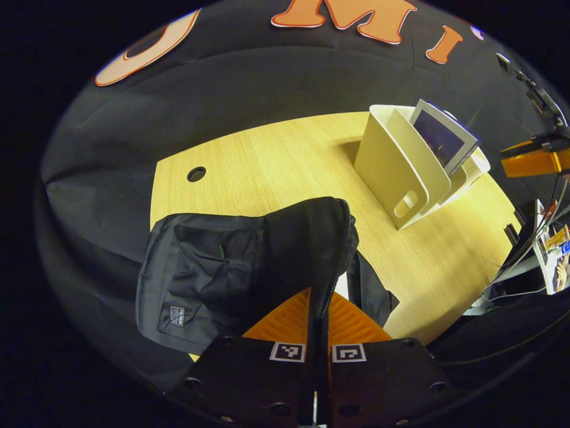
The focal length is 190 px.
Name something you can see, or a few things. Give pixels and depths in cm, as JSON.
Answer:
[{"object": "black schoolbag", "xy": [205, 267], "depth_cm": 31.0}]

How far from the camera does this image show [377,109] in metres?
0.320

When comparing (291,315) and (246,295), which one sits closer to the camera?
(291,315)

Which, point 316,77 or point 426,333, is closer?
point 426,333

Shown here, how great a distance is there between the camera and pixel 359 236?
0.377 m

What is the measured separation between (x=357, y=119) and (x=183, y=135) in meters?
0.605

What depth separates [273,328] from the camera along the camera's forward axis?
8.5 centimetres

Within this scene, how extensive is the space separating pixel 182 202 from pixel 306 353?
0.491 metres

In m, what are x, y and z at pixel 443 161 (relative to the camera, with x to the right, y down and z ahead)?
(0.328, -0.133, 0.283)

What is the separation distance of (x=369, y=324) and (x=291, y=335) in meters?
0.043

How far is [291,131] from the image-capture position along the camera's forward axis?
56.2cm

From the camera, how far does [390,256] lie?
349mm

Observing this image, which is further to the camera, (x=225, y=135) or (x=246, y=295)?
(x=225, y=135)

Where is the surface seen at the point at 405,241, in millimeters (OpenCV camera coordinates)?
(271, 71, 363)

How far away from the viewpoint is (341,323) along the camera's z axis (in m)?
0.086

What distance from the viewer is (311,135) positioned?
0.548 m

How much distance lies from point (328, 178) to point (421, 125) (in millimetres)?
279

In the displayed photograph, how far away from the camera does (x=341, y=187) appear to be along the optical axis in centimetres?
44.4
